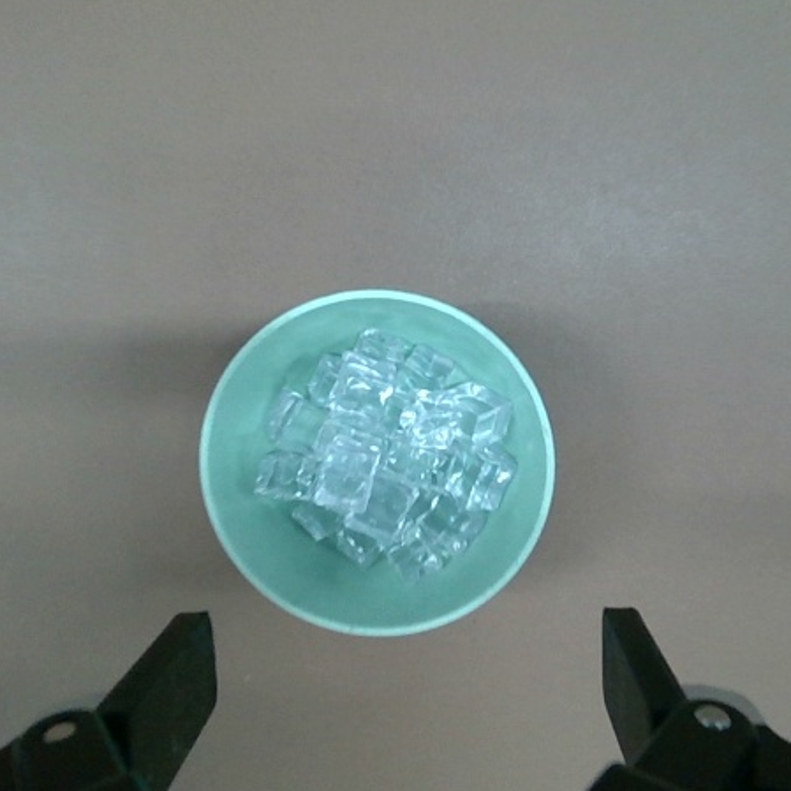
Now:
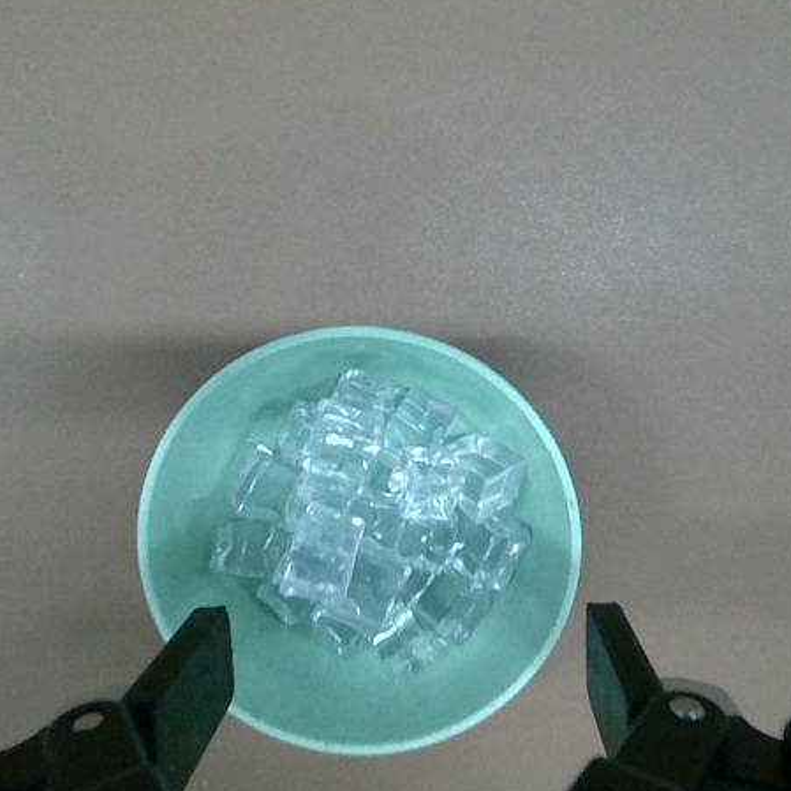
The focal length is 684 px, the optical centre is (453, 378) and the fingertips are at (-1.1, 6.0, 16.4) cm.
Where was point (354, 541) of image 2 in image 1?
[372, 464]
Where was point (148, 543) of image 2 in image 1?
[209, 467]
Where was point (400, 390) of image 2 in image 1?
[409, 346]
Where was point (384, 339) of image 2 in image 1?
[395, 300]
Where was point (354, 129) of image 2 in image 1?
[370, 128]
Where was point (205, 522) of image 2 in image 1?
[250, 453]
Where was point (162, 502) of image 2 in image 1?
[219, 435]
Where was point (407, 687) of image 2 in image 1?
[416, 587]
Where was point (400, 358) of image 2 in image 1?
[409, 318]
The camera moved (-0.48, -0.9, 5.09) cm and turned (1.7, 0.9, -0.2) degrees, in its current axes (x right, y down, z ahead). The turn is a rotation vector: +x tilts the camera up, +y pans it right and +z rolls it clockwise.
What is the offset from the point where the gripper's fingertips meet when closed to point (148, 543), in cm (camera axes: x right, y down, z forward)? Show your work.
Match in image 1: (209, 467)
Lens distortion: small
Without the rotation = (209, 467) rotated by (-1.7, -0.9, 0.2) degrees = (195, 487)
Shift in y = 487 - 543 = -56 px
Pixels from centre = 487 - 378 = 109 px
Depth = (focal length * move down - pixels from centre * move ahead) / shift = (684 * (-0.9) - 109 * 5.09) / (-56) = (-615.6 - 554.81) / (-56) = -1170.41 / (-56) = 20.9 cm
Right of the camera = (x - centre x) * depth / focal length = (148 - 453) * 20.9 / 684 = -9.3 cm
Down from the camera = (y - centre y) * depth / focal length = (543 - 378) * 20.9 / 684 = 5.0 cm
Offset = (right, down, depth) - fingertips = (-9.3, 5.0, 20.9) - (-1.1, 6.0, 16.4) = (-8.2, -1.0, 4.5) cm
Between the fingers? no
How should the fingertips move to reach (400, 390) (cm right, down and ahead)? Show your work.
Match in image 1: (409, 346)
Lens distortion: small
Without the rotation = (409, 346) rotated by (-1.7, -0.9, 0.2) degrees = (398, 366)
Shift in y = 366 - 390 = -24 px
Pixels from centre = 366 - 378 = -12 px
Depth = (focal length * move down - pixels from centre * move ahead) / shift = (684 * (-0.9) - (-12) * 5.09) / (-24) = (-615.6 - (-61.08)) / (-24) = -554.52 / (-24) = 23.1 cm
Right of the camera = (x - centre x) * depth / focal length = (400 - 453) * 23.1 / 684 = -1.8 cm
Down from the camera = (y - centre y) * depth / focal length = (390 - 378) * 23.1 / 684 = 0.4 cm
Offset = (right, down, depth) - fingertips = (-1.8, 0.4, 23.1) - (-1.1, 6.0, 16.4) = (-0.7, -5.6, 6.7) cm
Between the fingers? no
